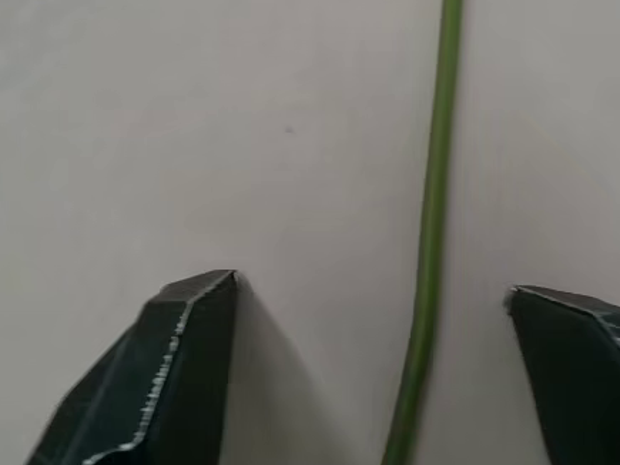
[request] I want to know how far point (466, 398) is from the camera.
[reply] 9.4 cm.
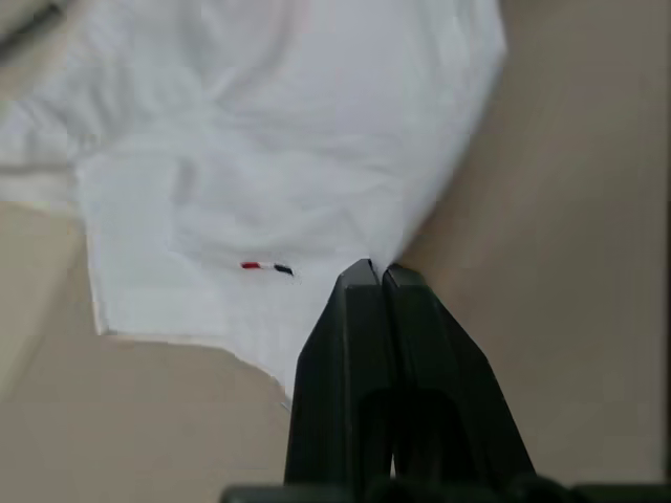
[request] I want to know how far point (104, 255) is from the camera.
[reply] 27.0 cm.
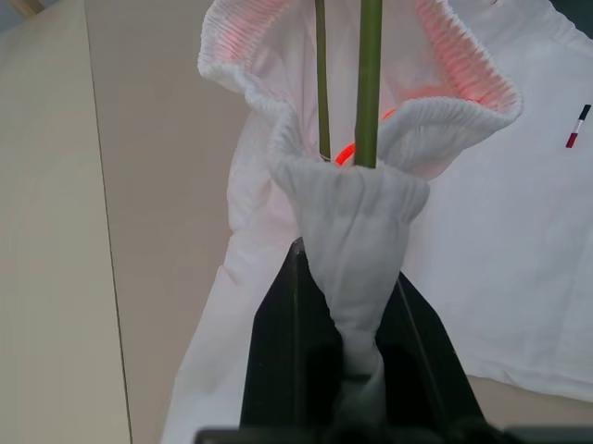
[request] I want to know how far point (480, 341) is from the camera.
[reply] 22.6 cm.
